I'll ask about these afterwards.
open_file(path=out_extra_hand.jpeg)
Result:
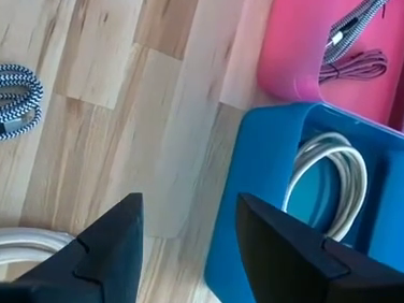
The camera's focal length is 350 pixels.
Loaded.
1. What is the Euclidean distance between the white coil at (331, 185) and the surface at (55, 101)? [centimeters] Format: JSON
{"estimate_cm": 31.6}
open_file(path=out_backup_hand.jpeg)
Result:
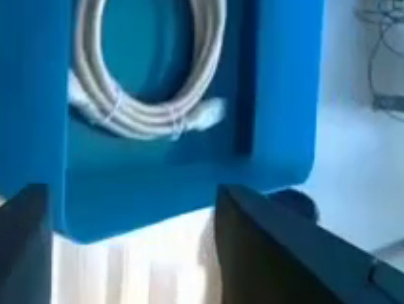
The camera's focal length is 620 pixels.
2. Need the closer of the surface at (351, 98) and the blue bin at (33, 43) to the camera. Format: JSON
{"estimate": "blue bin at (33, 43)"}
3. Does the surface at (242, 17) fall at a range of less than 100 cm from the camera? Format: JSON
{"estimate": true}
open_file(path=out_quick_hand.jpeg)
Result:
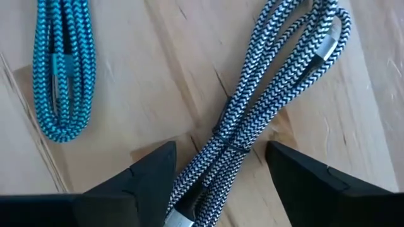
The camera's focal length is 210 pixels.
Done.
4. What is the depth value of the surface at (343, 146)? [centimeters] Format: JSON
{"estimate_cm": 10.1}
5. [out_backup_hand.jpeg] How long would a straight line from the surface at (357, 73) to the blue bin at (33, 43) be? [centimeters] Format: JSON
{"estimate_cm": 268.8}
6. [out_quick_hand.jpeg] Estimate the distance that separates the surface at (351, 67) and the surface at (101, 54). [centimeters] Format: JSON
{"estimate_cm": 12.0}
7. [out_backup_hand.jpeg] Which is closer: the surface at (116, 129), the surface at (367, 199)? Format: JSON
{"estimate": "surface at (116, 129)"}
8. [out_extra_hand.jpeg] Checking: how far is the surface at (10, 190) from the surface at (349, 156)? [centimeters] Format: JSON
{"estimate_cm": 31.9}
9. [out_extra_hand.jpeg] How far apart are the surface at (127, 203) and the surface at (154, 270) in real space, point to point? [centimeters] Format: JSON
{"estimate_cm": 20.7}
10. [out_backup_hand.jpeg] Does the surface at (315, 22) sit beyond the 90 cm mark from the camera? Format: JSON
{"estimate": false}
